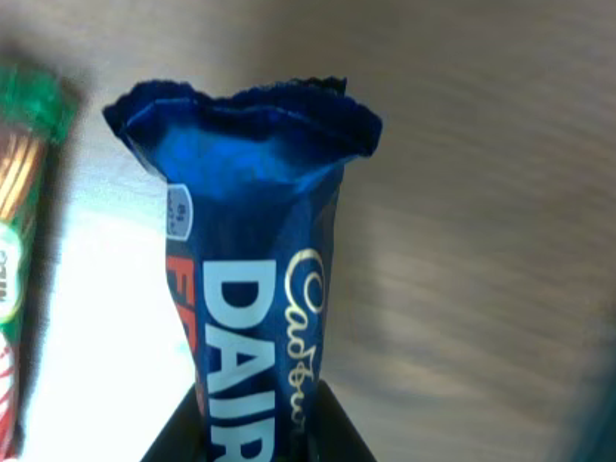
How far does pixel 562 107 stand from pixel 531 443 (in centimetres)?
13.1

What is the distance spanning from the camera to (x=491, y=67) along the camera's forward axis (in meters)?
0.164

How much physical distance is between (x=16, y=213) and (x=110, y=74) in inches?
2.04

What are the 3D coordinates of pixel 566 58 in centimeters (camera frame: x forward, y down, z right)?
(16.7, -5.7, 8.4)

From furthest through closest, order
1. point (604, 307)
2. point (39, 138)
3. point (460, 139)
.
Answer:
point (604, 307)
point (460, 139)
point (39, 138)

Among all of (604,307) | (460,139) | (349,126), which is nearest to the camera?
(349,126)

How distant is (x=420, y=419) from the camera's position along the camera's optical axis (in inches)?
7.57

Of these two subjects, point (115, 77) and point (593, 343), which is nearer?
point (115, 77)

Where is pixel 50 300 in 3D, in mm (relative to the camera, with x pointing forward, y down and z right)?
(159, 24, -90)

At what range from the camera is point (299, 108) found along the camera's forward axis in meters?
0.057

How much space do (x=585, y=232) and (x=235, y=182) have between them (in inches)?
6.50

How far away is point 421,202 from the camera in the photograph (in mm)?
171

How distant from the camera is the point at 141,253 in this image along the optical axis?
0.160m

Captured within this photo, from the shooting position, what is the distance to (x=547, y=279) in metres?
0.185

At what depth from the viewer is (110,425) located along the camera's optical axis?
0.570ft

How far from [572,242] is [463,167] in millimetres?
51

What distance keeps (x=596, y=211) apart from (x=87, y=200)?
177 mm

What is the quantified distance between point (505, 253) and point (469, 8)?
84mm

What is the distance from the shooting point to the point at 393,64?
0.520 ft

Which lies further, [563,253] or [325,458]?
[563,253]

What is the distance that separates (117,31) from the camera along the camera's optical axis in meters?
0.143

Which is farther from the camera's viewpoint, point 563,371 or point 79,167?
point 563,371

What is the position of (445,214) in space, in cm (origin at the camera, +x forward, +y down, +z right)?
(17.3, -0.6, 4.7)
